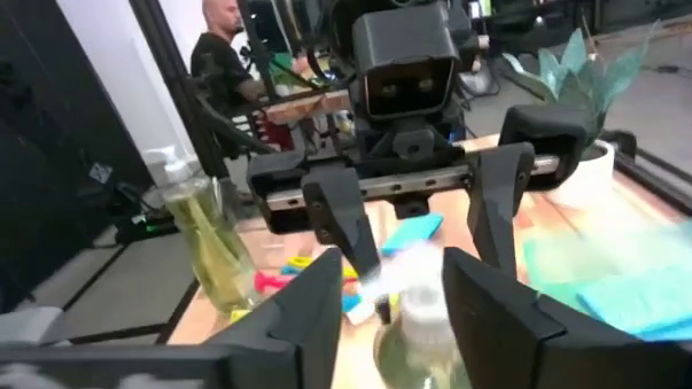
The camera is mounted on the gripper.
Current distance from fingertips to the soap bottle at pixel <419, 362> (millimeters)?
69 mm
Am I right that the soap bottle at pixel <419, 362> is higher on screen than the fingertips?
no
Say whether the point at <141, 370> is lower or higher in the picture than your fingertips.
lower
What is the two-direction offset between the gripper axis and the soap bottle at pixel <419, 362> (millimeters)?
12 mm to the right, then 62 mm down
